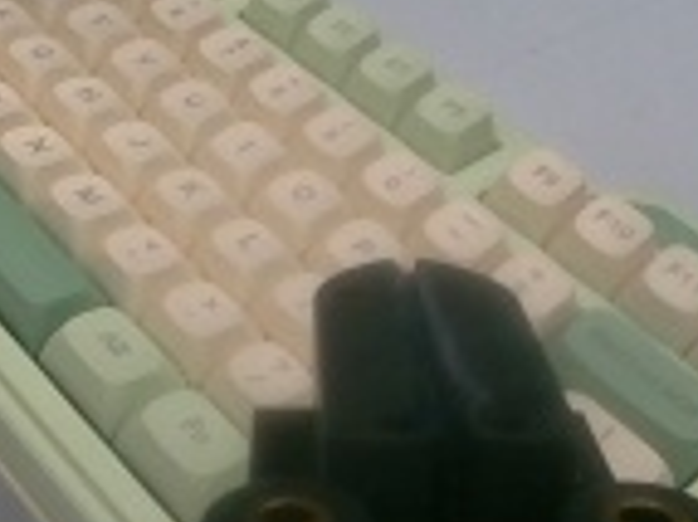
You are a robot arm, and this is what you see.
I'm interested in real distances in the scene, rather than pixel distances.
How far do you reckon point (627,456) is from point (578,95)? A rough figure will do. 179 millimetres
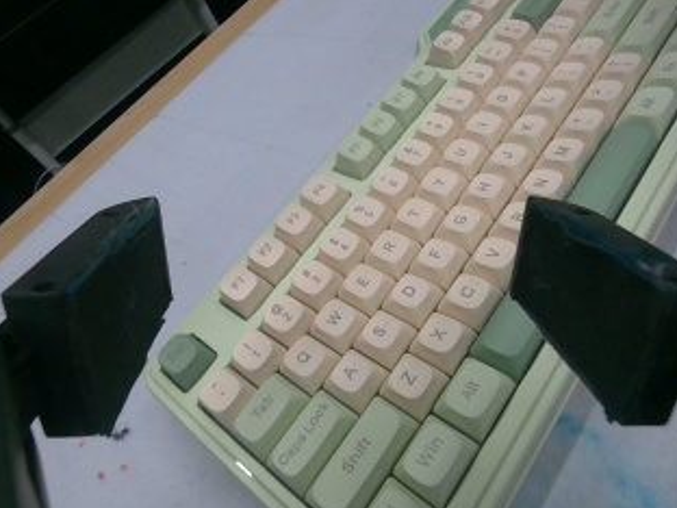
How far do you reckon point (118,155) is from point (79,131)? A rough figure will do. 1333 millimetres
